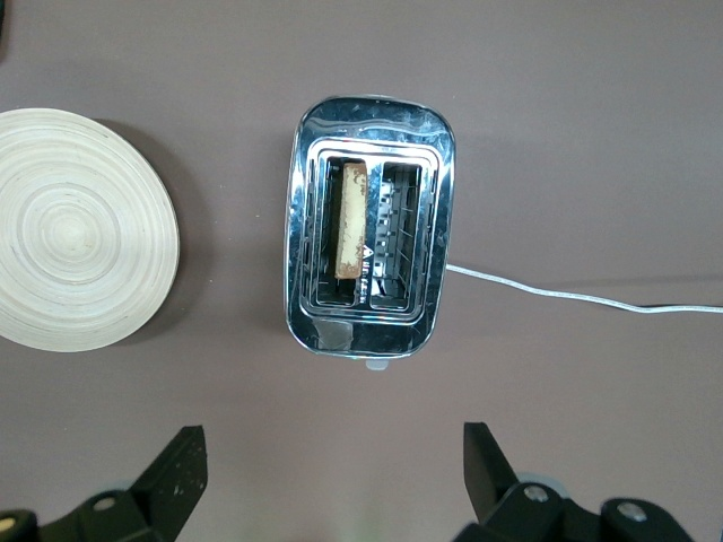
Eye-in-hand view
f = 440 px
toast position in the image: (x=353, y=220)
